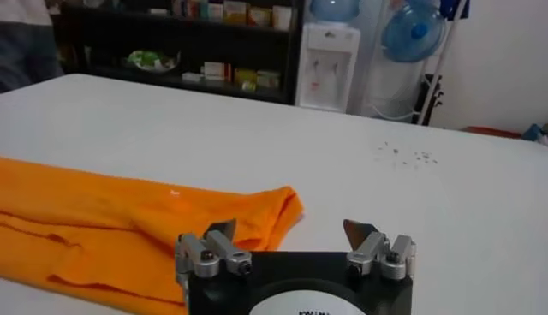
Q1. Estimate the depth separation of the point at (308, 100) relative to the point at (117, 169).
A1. 122.9 cm

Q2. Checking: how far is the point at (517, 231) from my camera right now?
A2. 36.9 cm

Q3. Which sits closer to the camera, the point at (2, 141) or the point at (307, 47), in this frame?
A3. the point at (2, 141)

